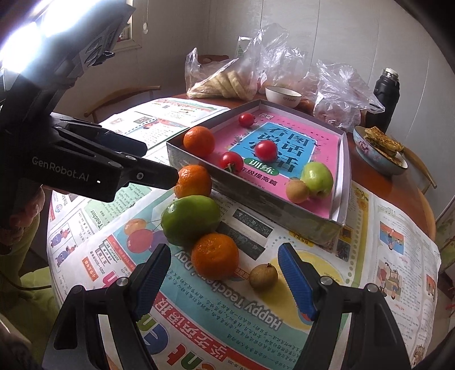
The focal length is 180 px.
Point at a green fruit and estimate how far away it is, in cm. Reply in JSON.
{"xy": [190, 217], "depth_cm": 13.4}
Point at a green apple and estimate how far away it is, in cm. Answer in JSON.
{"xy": [318, 178], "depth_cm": 17.1}
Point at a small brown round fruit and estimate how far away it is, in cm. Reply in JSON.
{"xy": [263, 278], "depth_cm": 12.1}
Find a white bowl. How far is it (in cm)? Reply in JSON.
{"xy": [288, 98], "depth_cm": 40.5}
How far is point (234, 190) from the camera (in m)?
0.185
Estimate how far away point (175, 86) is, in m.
1.084
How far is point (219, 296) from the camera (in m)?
0.127
